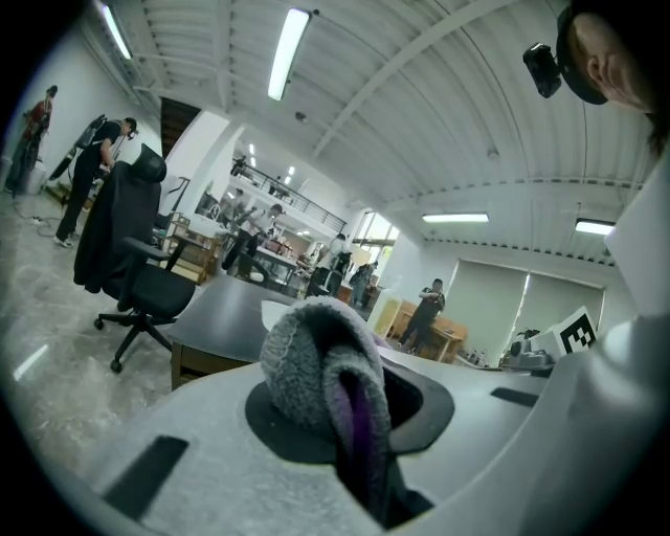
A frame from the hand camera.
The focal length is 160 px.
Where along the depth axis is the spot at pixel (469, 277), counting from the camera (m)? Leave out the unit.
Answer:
3.42
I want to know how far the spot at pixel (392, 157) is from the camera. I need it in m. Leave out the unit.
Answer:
2.19
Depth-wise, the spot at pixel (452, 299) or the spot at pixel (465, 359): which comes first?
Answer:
spot at pixel (465, 359)
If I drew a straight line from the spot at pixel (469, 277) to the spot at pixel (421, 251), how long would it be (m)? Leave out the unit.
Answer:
1.66
